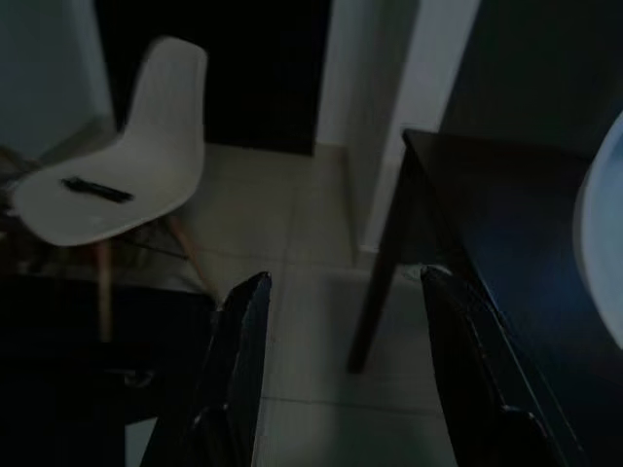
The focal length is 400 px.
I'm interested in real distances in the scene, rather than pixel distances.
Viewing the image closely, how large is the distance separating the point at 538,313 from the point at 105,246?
845 millimetres

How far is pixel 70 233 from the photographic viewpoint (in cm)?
84.2

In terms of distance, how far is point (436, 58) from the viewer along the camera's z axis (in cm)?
96.5

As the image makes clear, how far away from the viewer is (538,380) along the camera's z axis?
6.8cm

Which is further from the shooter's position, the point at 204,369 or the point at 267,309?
the point at 267,309

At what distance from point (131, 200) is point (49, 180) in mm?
194

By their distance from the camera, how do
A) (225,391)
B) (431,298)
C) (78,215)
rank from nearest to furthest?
1. (225,391)
2. (431,298)
3. (78,215)

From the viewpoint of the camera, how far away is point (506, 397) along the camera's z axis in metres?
0.07

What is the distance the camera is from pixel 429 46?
94.8cm

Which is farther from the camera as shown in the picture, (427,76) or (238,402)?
(427,76)

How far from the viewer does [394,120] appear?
3.449 feet

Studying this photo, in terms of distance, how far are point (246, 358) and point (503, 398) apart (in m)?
0.05

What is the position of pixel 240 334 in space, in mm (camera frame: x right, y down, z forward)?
(-14, 21, 79)

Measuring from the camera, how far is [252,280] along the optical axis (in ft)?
0.32

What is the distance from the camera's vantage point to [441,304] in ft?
0.30

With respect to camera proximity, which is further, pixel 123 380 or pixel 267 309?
pixel 123 380

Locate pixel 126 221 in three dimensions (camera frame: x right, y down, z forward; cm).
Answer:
(-41.8, -2.2, 88.6)

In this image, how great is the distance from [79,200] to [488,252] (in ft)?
2.88

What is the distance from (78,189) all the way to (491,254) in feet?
2.97

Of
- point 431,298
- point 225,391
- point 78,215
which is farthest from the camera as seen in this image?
point 78,215

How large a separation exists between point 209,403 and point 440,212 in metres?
0.49

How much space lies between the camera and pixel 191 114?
35.32 inches

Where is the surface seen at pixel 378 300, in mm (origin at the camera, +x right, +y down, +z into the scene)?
(153, 162, 928)
